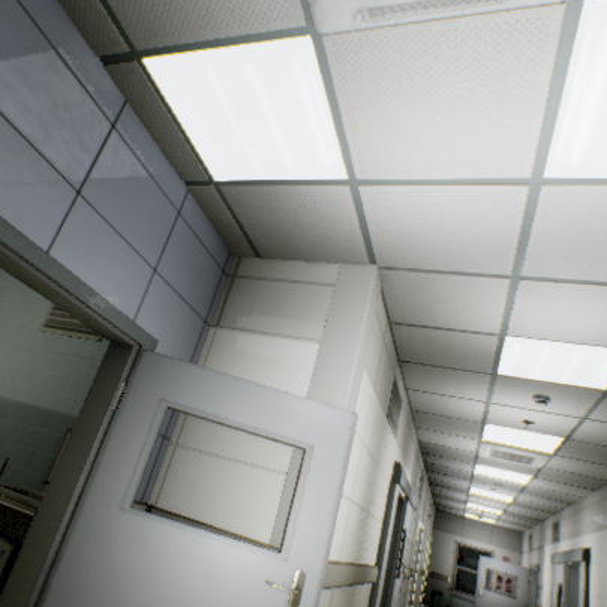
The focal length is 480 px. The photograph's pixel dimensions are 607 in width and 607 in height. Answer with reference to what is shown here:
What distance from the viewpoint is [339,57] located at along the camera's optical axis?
2281 mm

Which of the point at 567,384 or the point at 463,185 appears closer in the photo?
the point at 463,185

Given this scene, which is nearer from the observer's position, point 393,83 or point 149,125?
point 393,83

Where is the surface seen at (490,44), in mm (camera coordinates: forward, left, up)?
(2083, -759, 1066)

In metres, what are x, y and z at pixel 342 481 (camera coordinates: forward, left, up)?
(3.00, -0.23, -1.12)

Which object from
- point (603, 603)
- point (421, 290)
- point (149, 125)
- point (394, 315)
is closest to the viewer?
point (149, 125)

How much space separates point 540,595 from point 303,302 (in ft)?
43.8

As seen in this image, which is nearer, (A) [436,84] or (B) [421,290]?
(A) [436,84]

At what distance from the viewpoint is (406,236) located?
3.40 metres

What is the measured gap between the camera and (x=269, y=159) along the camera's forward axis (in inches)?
119

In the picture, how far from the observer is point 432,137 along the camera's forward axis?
2.58 meters

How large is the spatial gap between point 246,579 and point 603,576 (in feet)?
25.4

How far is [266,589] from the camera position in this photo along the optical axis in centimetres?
265

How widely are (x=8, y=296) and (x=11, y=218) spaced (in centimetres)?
316

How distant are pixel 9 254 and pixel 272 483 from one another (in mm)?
2181

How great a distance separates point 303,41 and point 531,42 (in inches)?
37.3

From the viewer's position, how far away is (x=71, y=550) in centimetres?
254

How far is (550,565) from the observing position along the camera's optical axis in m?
12.0

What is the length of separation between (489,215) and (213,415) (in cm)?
209

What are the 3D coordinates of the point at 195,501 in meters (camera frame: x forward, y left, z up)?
(3.34, 0.78, -1.42)

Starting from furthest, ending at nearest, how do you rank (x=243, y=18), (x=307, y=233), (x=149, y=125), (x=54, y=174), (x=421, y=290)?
(x=421, y=290), (x=307, y=233), (x=149, y=125), (x=54, y=174), (x=243, y=18)

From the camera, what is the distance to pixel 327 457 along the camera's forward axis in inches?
117

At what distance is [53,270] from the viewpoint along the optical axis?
94.3 inches
